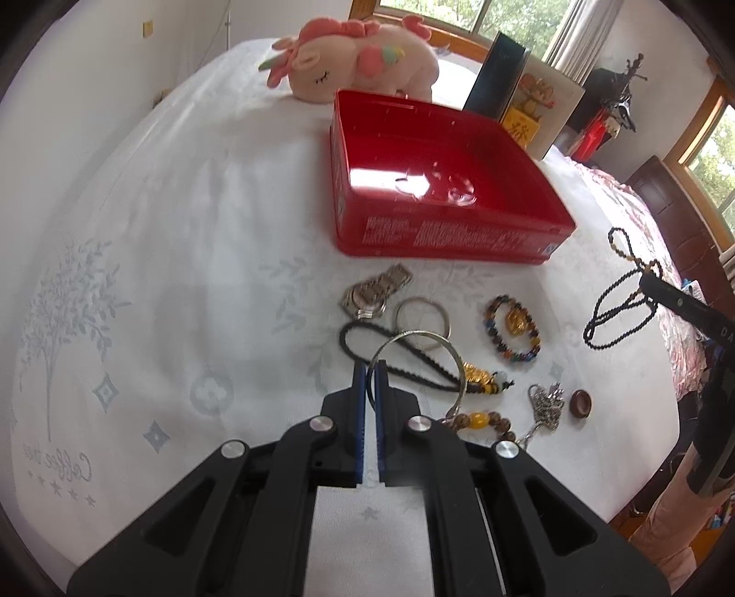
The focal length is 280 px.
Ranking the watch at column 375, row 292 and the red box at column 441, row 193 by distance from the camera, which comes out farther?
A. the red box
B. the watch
A. the red box
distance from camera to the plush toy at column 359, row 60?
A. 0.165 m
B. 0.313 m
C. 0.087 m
B. 0.313 m
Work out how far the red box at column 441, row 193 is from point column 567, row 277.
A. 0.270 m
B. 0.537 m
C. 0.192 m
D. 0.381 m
C. 0.192 m
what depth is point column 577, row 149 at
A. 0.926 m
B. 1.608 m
B. 1.608 m
